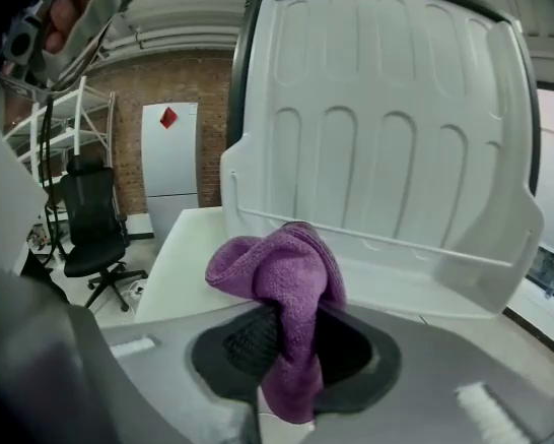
**Question:** Kindly provide the distance between pixel (333, 178) and pixel (253, 290).
A: 132 mm
B: 71 mm
**Answer:** A

**Question:** If I'm looking through this camera, how far away is pixel (289, 213)?
A: 189 mm
B: 320 mm
C: 540 mm
**Answer:** A

**Question:** depth of pixel (201, 131) relative to pixel (253, 290), how much more
A: 2328 mm
B: 1511 mm
**Answer:** B

**Question:** how much further is pixel (216, 115) than pixel (317, 210) from the cam
A: 2650 mm
B: 1413 mm
C: 753 mm
**Answer:** B

